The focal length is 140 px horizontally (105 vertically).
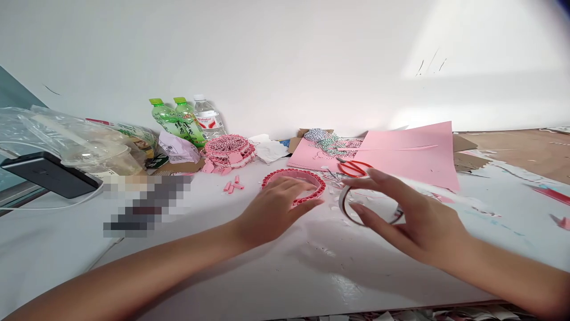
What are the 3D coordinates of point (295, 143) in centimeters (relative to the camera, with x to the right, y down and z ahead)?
(5.3, -8.8, 50.6)

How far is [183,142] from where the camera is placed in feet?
1.227

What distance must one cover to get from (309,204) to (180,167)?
41.3cm

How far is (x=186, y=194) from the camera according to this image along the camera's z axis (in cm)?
32.2

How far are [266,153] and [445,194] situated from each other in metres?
0.394

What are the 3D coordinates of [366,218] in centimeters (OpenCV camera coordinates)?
(8.2, 7.1, 13.5)

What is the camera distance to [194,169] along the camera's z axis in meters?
0.403

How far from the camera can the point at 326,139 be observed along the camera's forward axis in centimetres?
50.0

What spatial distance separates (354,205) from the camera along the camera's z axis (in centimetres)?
14.0

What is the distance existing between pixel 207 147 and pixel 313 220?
0.368m

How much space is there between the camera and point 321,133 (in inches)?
19.70

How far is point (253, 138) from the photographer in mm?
542

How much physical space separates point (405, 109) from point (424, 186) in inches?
21.95

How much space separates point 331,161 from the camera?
41.0 cm

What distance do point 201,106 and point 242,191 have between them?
0.346m

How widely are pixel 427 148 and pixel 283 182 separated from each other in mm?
460

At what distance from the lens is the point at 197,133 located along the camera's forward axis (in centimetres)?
49.1

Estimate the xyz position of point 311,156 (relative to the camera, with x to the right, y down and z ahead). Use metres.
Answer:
(0.097, -0.024, 0.443)
